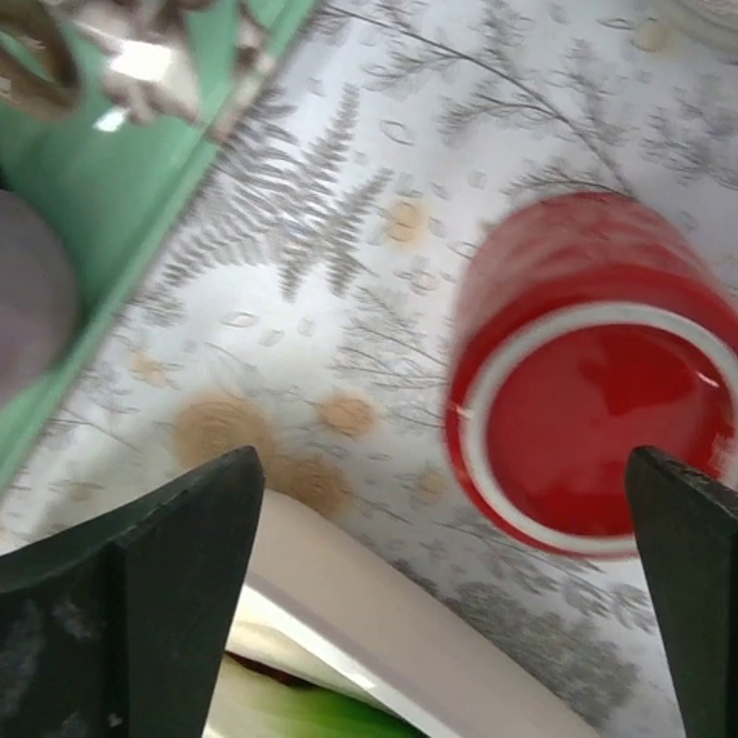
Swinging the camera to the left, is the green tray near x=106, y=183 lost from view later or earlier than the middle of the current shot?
later
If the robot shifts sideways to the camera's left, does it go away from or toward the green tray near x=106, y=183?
toward
